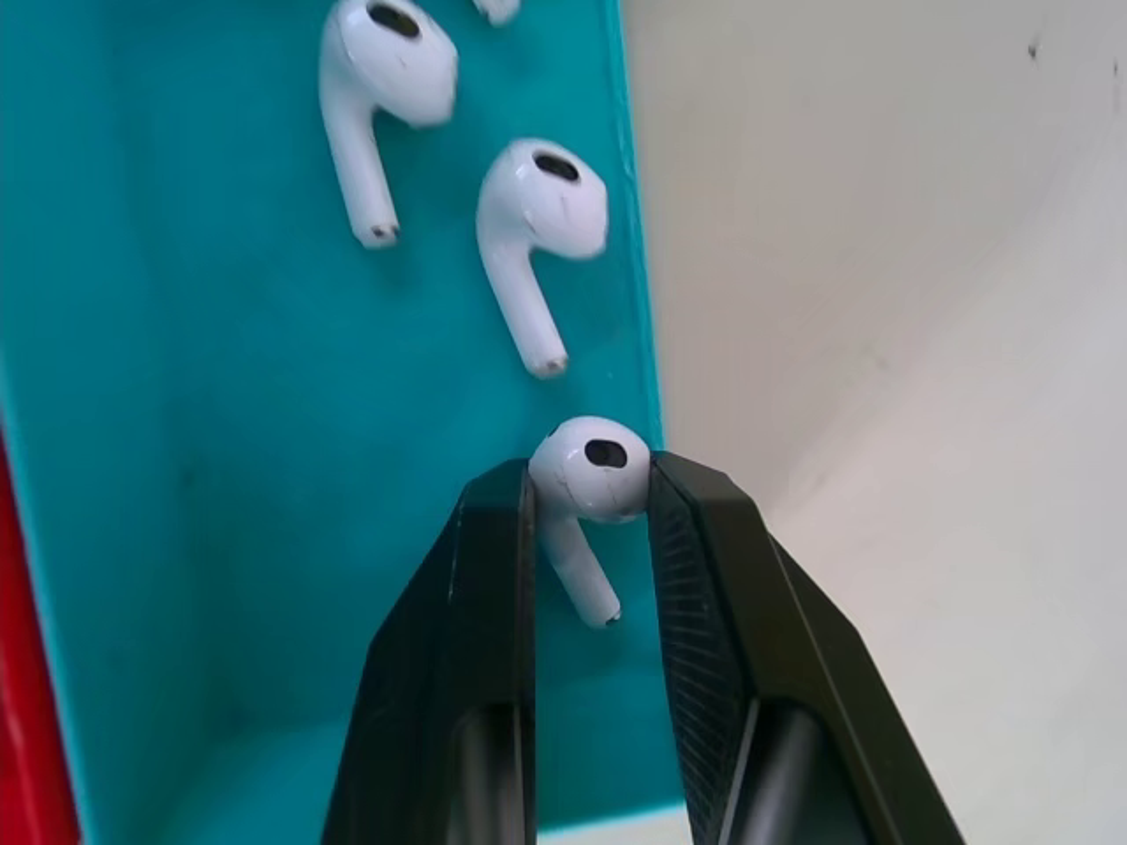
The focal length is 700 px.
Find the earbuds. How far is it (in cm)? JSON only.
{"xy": [589, 472], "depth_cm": 9.7}
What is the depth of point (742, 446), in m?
0.124
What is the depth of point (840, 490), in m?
0.128
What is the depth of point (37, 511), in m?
0.081
